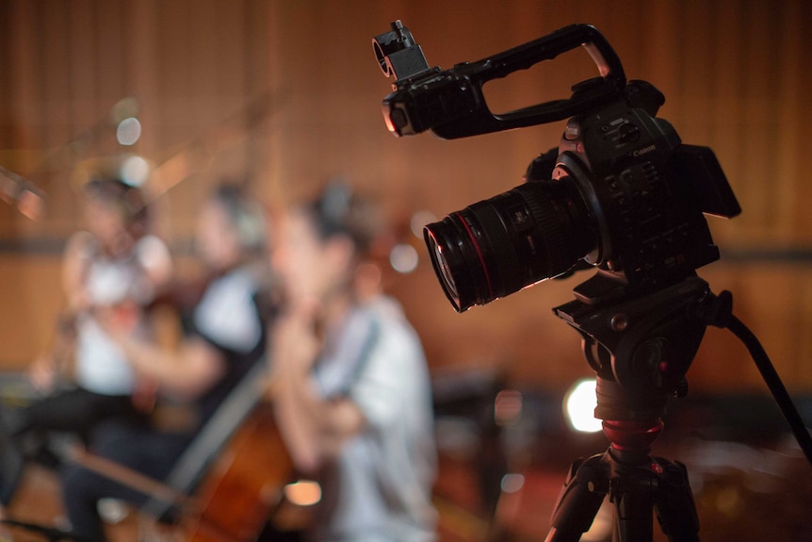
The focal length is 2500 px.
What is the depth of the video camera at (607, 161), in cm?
216.2
